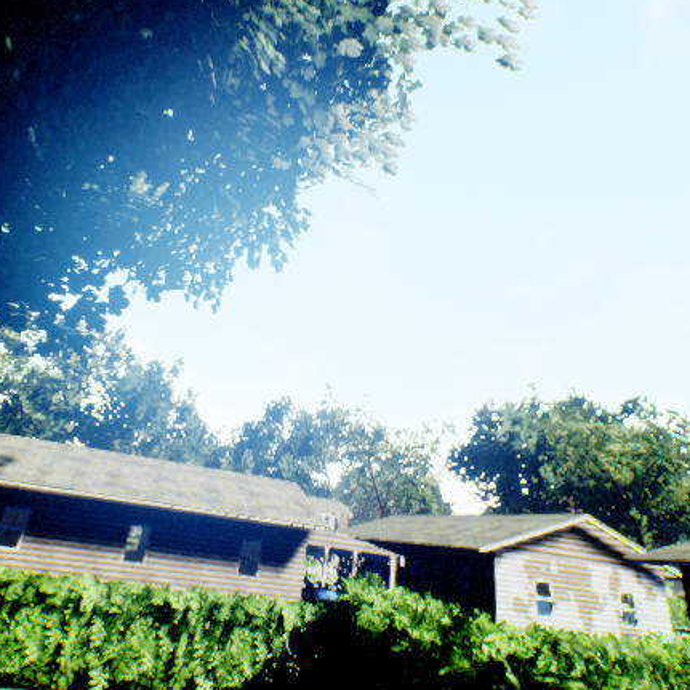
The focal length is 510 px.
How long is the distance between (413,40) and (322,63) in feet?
7.48

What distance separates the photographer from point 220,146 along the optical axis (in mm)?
9689

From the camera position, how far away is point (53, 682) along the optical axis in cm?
1258

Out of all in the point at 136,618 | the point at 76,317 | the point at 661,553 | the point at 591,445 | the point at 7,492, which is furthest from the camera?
the point at 591,445

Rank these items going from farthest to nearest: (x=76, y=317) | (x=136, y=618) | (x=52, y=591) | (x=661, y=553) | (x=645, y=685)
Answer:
(x=645, y=685) > (x=661, y=553) > (x=76, y=317) > (x=136, y=618) > (x=52, y=591)

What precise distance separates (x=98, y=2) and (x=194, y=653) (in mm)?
13953

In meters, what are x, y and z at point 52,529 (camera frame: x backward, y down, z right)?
(-21.57, 7.54, -12.29)

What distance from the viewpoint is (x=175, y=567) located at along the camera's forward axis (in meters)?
23.0

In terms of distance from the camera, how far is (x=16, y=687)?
1217cm

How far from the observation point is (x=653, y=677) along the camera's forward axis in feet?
63.3

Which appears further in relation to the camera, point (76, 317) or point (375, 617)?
point (76, 317)

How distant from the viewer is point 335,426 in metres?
69.3

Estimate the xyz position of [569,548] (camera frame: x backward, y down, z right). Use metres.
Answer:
(-27.81, 9.91, 11.03)

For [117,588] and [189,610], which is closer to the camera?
[117,588]

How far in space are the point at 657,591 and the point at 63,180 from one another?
3300 centimetres

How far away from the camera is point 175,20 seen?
5187 millimetres

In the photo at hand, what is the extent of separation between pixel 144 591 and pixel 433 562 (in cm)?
2085

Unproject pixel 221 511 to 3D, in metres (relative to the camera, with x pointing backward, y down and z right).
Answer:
(-23.13, 7.14, -5.52)

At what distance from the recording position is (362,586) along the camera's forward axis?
43.3 ft

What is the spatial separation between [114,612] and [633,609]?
25.8 metres

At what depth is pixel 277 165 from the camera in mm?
10629

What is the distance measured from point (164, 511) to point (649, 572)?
2480cm

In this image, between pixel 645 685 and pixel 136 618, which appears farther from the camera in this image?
pixel 645 685
